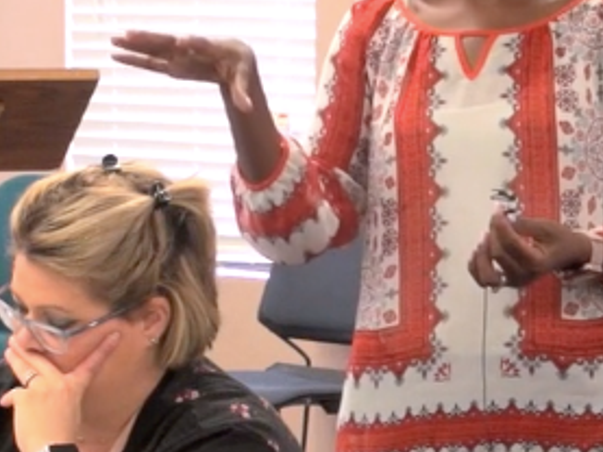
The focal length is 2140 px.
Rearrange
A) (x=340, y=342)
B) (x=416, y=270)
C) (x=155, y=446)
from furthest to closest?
(x=340, y=342), (x=416, y=270), (x=155, y=446)

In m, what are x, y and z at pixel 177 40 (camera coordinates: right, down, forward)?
(-0.17, -0.25, 2.88)

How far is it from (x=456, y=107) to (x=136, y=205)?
1.88 ft

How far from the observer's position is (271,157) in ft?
9.69

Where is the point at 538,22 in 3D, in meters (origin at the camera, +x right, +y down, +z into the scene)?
(0.32, -0.28, 2.94)

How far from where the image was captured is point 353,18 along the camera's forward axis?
310 cm

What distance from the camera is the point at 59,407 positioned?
2.46 meters

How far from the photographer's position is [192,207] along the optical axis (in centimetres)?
261

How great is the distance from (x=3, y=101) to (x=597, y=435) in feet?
4.41

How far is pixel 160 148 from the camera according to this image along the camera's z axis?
660 cm

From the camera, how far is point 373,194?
301 cm

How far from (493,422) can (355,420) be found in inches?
8.1

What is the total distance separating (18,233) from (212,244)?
24 centimetres

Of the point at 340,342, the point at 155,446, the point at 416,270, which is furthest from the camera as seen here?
the point at 340,342

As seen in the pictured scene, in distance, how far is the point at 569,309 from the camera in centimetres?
289

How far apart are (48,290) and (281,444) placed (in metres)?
0.33

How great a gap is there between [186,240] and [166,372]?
0.17 m

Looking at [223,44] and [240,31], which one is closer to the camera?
[223,44]

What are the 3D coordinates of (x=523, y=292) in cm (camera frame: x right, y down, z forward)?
(30, 9, 290)

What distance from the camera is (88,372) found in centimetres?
250

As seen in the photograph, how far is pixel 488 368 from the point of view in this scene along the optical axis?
289 cm

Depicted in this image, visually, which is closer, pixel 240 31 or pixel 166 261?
pixel 166 261
